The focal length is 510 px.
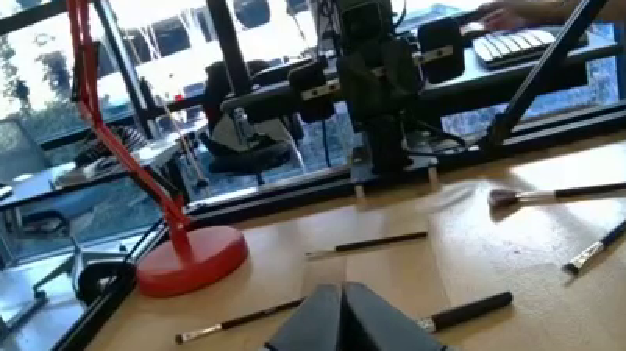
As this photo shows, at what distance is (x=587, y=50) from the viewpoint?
0.920 m

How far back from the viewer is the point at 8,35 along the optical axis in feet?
10.180

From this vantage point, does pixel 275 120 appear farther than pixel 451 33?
Yes

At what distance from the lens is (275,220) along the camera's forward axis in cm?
74.8

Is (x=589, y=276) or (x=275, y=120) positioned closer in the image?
(x=589, y=276)

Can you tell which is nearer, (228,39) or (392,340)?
(392,340)

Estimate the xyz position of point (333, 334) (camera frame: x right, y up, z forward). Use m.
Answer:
(0.003, -0.025, 0.077)

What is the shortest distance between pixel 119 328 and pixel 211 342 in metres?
0.147

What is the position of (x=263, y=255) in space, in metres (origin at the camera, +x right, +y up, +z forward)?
(-0.065, -0.102, 0.641)

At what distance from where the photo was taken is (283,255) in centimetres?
62.3

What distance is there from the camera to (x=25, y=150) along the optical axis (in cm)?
298.2

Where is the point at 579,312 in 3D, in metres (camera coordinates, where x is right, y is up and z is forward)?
(0.196, -0.101, 0.370)

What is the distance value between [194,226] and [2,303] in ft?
9.232

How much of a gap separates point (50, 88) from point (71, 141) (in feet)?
1.139

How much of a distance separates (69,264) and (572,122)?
117.47 inches

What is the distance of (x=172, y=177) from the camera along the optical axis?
2217 millimetres

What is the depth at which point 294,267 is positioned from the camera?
0.580 meters

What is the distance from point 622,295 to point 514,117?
394 millimetres

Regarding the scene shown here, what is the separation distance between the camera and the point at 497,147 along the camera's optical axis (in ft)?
2.412

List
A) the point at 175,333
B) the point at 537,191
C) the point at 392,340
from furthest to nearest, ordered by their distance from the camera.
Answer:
1. the point at 537,191
2. the point at 175,333
3. the point at 392,340

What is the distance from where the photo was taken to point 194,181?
7.479 feet

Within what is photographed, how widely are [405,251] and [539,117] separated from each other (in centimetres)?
39.5

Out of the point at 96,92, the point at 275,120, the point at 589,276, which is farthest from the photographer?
the point at 275,120
